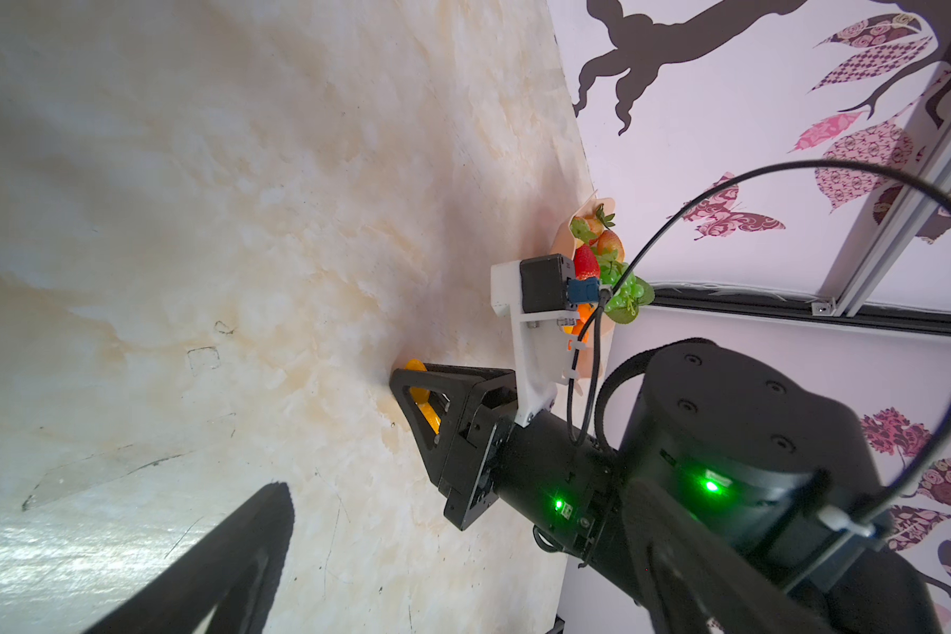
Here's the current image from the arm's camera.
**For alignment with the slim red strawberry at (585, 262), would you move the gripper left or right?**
Right

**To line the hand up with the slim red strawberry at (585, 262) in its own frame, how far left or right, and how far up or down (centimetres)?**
16.7 cm right / 6.9 cm down

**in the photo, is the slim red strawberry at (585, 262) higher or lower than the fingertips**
Higher

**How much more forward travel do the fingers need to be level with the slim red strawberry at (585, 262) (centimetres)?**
About 35.8 cm

